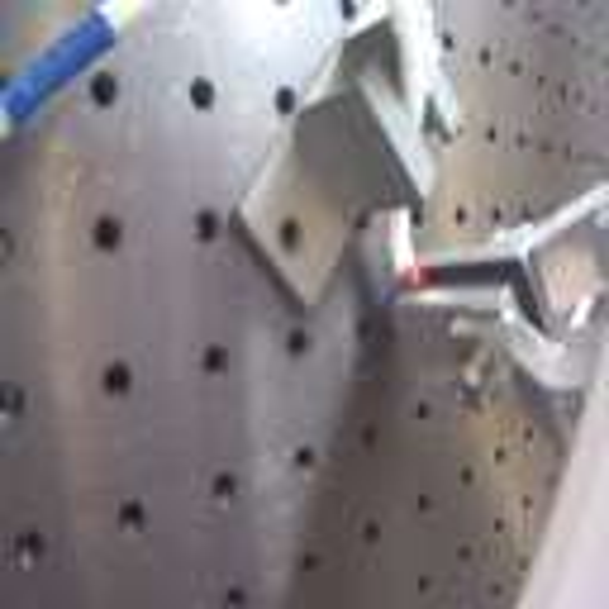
Depth of the surface at (187, 520) from the viewer? Roughly is fine. Tell me briefly.
12 centimeters or so.
the depth at the fixture at pixel (359, 149)? Roughly is fine. Tell me briefly.
About 12 centimeters.
So how far away from us is the surface at (302, 149) in this picture? Roughly is fine. Tell me briefly.
13 centimeters from the camera.
